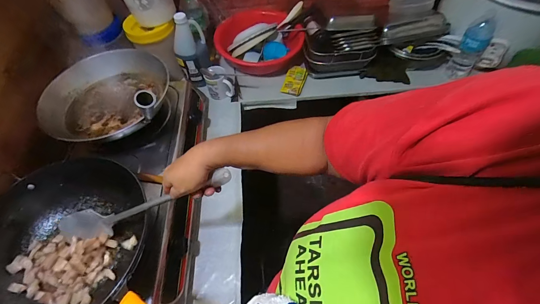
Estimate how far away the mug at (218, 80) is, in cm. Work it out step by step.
Opposite edges: (214, 66), (224, 99)
Real size ≈ 13.0 cm
Size in pixels = √((224 - 214)² + (99 - 66)²) = 34 px
Focal length ≈ 270 px
Distance = focal length · real size / size in pixels = 270 · 13.0 / 34 = 103.2 cm
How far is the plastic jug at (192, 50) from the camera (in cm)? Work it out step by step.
Opposite edges: (181, 11), (199, 86)
Real size ≈ 27.3 cm
Size in pixels = √((199 - 181)² + (86 - 11)²) = 77 px
Distance = focal length · real size / size in pixels = 270 · 27.3 / 77 = 95.7 cm
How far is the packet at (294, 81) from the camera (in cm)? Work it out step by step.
Opposite edges: (302, 65), (292, 95)
Real size ≈ 12.6 cm
Size in pixels = √((302 - 292)² + (95 - 65)²) = 32 px
Distance = focal length · real size / size in pixels = 270 · 12.6 / 32 = 106.3 cm
